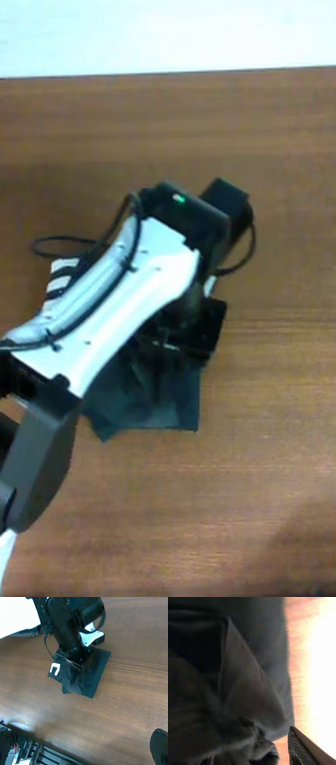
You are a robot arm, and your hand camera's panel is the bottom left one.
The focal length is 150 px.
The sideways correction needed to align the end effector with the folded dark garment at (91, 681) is 4 cm right.
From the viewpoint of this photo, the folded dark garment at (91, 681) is 53 cm away.
